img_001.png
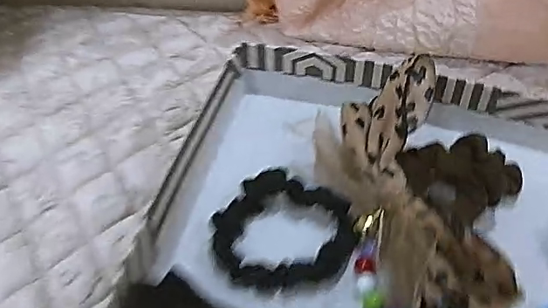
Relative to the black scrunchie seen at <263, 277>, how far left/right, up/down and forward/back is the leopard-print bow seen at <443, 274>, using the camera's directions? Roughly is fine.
right 0.08 m, up 0.00 m, back 0.02 m
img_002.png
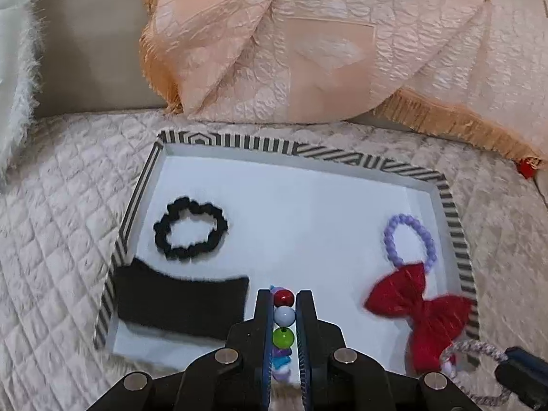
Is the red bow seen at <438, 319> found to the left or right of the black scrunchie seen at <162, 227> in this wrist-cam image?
right
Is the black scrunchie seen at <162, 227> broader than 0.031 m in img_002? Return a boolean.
true
